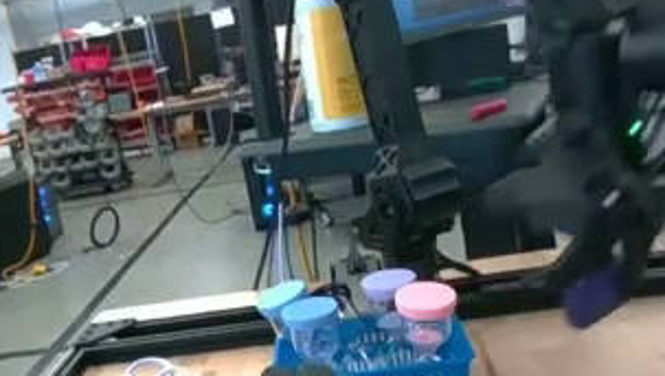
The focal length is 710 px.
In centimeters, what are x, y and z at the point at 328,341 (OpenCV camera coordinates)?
(-0.4, 11.8, 54.1)

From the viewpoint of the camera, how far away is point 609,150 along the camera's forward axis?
1.694 feet

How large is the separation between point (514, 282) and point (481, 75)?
647mm

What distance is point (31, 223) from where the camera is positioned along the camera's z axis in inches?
166.29

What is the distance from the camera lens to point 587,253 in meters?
0.571

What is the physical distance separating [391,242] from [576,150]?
224 millimetres

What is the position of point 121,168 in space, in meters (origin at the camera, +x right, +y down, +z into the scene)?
(-1.580, -0.150, 5.207)

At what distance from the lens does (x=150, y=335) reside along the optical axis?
75.2cm

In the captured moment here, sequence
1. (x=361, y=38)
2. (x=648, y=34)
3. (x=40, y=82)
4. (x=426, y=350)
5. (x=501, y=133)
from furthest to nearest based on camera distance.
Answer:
(x=40, y=82)
(x=501, y=133)
(x=361, y=38)
(x=426, y=350)
(x=648, y=34)

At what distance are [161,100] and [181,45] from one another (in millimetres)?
410

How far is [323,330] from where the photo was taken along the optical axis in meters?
0.535

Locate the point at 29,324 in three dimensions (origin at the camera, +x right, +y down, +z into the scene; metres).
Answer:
(-1.486, 0.661, 3.280)

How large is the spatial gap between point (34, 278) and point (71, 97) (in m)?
1.559

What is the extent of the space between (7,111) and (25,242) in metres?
1.332

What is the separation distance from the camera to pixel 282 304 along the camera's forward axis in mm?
557

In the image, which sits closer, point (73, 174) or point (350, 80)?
point (350, 80)

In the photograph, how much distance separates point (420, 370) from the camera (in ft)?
1.716

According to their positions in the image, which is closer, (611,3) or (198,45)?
(611,3)

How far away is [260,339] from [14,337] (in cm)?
281.8

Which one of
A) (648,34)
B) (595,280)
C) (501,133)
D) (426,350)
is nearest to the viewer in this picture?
(648,34)

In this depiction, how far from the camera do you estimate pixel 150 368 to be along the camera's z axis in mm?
647

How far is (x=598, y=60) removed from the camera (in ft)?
1.681

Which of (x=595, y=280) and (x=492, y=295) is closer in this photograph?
(x=595, y=280)
